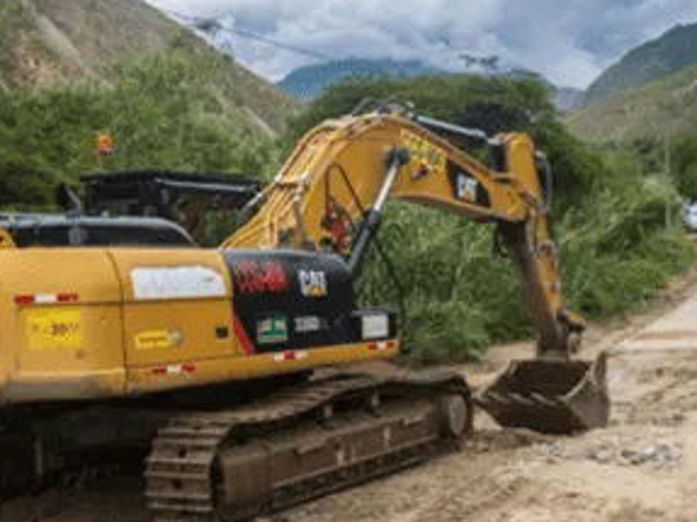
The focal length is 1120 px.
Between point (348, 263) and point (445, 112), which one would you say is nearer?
point (348, 263)

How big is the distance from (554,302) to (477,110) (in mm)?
25273

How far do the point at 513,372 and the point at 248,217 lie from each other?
3.46m

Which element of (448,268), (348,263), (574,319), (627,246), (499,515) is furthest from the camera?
(627,246)

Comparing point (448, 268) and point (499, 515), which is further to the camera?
point (448, 268)

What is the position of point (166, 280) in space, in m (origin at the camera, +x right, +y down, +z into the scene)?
(-1.11, 0.12, 6.90)

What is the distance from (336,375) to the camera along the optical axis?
29.4 feet

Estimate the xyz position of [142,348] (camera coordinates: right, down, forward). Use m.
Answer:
(-1.23, 0.52, 6.72)

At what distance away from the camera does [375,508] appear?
770 cm

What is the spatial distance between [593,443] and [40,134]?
22.6ft

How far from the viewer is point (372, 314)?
8880mm

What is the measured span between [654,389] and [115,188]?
799cm

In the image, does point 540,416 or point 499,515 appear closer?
point 499,515

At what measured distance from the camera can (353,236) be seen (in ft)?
30.1

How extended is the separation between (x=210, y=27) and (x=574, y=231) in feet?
34.4

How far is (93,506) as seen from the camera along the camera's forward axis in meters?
8.04

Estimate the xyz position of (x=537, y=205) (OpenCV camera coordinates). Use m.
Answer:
(1.99, -0.58, 11.73)

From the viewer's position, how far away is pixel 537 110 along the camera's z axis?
36.1 m

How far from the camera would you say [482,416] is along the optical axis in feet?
39.6

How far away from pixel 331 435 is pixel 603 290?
17.3 m

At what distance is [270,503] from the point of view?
24.5 feet

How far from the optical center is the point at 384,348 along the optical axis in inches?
352

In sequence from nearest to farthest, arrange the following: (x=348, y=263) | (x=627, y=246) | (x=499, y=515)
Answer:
(x=499, y=515), (x=348, y=263), (x=627, y=246)
